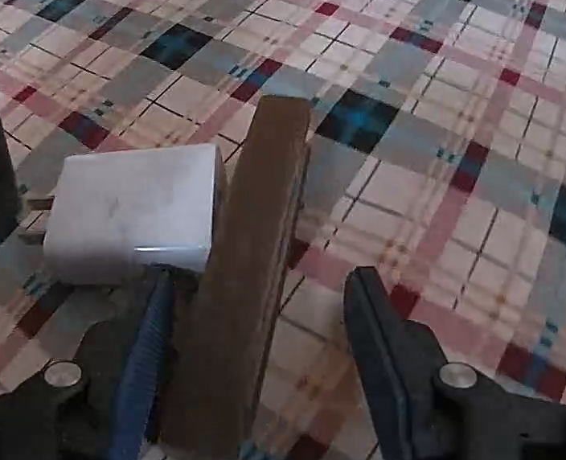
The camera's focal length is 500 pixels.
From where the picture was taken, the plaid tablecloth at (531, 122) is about 6.3 inches away.
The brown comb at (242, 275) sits 4.5 inches from the camera.
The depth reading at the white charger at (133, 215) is 4.9 inches.
